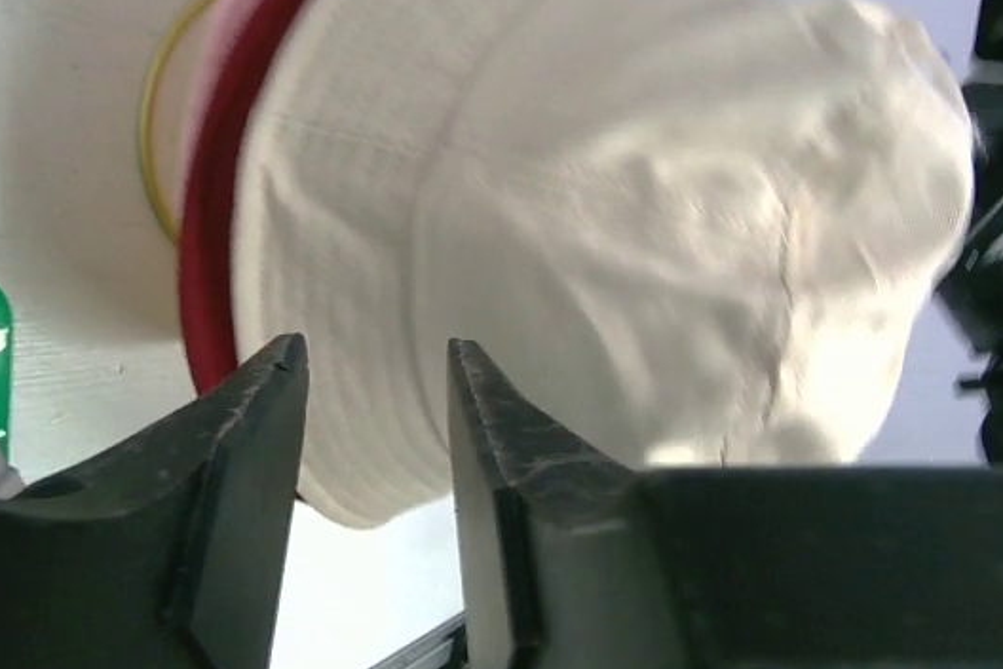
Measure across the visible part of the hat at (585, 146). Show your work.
Actual size ≈ 18.3 cm
Endpoints: (235, 194), (958, 96)
Size in the image = √((958 - 235)² + (194 - 96)²) = 730 px
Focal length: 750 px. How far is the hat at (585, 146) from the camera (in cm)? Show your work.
Distance = focal length × actual size / size in the image = 750 × 18.3 / 730 = 18.8 cm
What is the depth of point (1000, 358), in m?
0.37
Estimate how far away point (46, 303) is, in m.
0.28
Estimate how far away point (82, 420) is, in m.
0.31
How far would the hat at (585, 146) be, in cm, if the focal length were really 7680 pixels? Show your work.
Distance = focal length × actual size / size in the image = 7680 × 18.3 / 730 = 192.5 cm
